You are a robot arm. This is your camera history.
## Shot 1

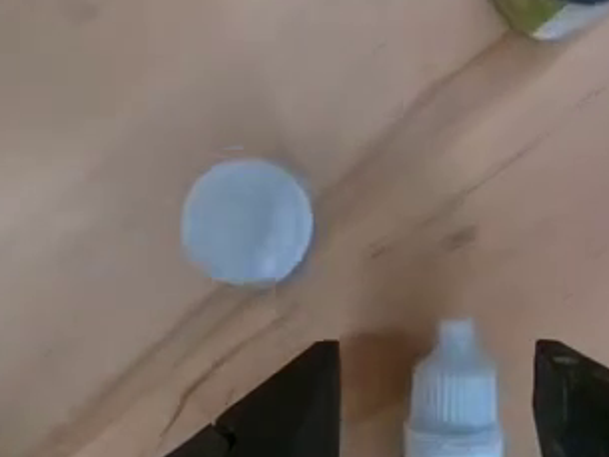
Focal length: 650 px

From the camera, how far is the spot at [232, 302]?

12.2 centimeters

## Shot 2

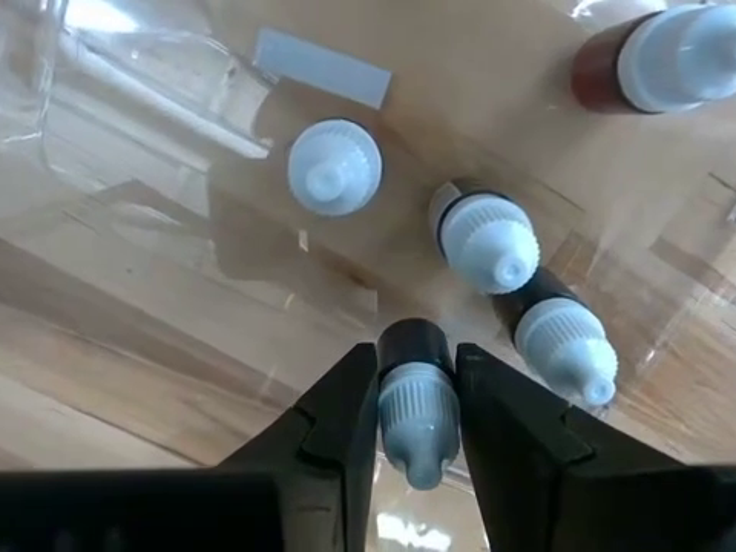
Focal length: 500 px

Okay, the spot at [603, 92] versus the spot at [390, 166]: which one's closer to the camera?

The spot at [603, 92]

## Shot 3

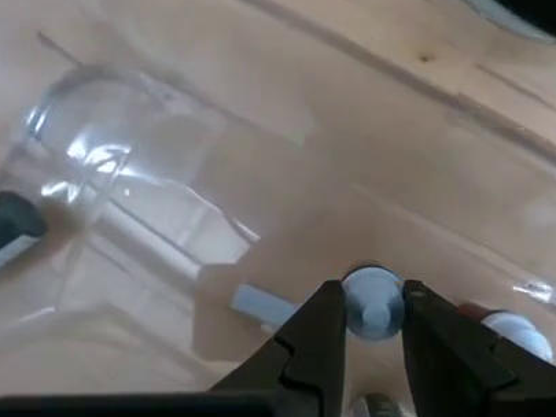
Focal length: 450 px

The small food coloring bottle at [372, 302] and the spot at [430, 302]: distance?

1.8 centimeters

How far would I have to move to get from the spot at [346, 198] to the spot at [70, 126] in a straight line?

10.5 centimeters

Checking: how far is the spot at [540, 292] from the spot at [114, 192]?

15.9 centimeters

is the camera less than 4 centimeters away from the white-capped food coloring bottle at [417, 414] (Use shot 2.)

Nope

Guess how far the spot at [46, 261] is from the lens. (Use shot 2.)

14.1 centimeters

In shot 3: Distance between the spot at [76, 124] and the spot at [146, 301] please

7.0 centimeters

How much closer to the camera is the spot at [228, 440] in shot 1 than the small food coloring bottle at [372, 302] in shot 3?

3.1 centimeters

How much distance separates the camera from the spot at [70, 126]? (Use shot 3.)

17.5 centimeters

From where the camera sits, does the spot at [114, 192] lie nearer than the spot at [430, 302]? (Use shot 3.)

Nope

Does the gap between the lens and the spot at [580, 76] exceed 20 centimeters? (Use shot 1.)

Nope

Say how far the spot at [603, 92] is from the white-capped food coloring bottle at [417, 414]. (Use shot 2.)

7.6 centimeters

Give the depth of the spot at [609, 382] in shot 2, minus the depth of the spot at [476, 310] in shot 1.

-2.7 centimeters

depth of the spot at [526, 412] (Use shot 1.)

12.2 centimeters

